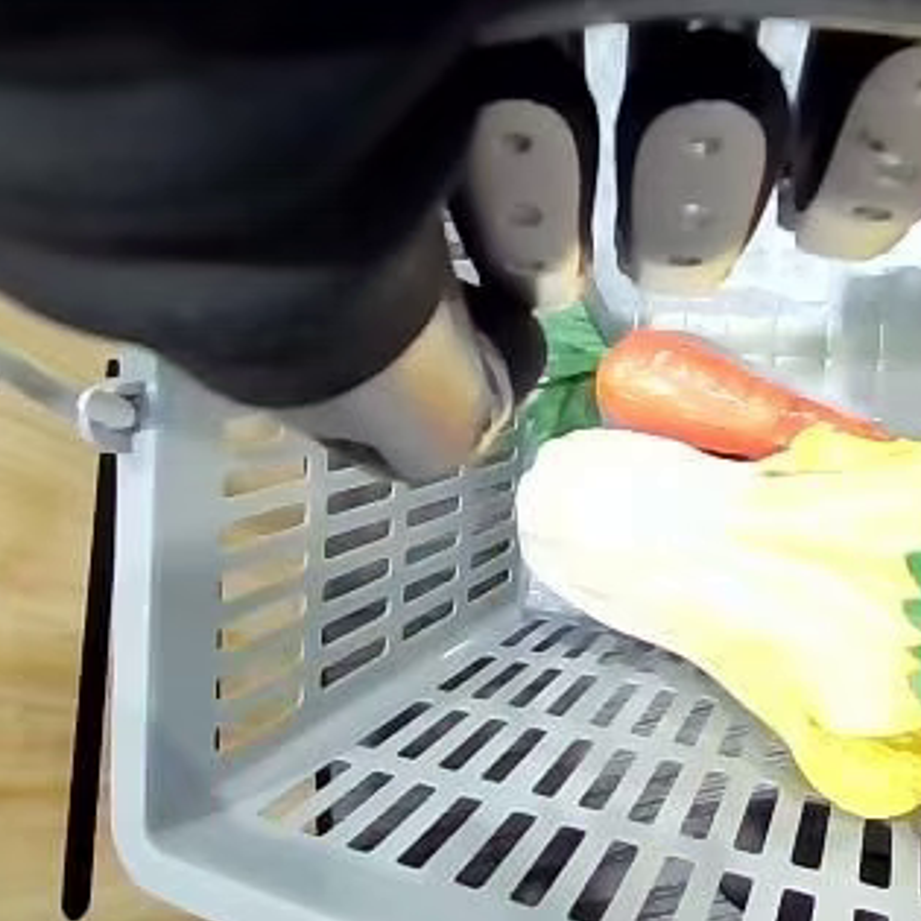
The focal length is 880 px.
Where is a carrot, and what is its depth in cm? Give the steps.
Location: (644, 366)
Edges: (729, 453), (751, 371)
Size in pixels = sqrt((751 - 729)^2 + (453 - 371)^2) = 85 px
True size: about 3.1 cm
Depth = focal length * true size / size in pixels = 880 * 3.1 / 85 = 32.1 cm
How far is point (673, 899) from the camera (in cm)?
22.0
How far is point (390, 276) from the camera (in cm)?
7.4
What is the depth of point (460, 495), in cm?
33.2
